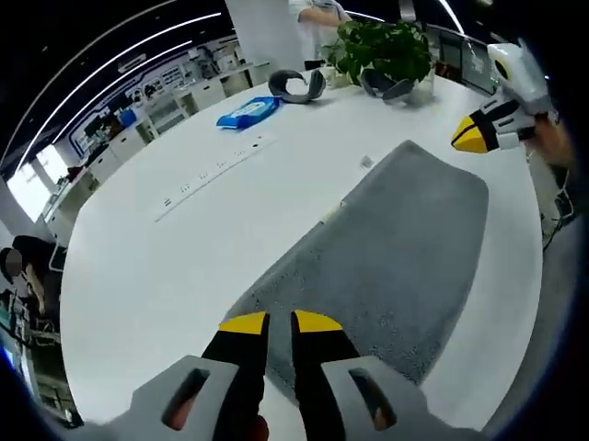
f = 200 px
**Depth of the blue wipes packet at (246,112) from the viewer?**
The camera is separated from the blue wipes packet at (246,112) by 44.9cm.

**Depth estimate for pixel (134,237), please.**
From the lens, pixel (134,237) is about 27.4cm away.

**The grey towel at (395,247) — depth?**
The estimated depth of the grey towel at (395,247) from the camera is 17.8cm.

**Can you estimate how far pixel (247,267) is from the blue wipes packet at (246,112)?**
From the blue wipes packet at (246,112) to pixel (247,267) it is 42.7cm.

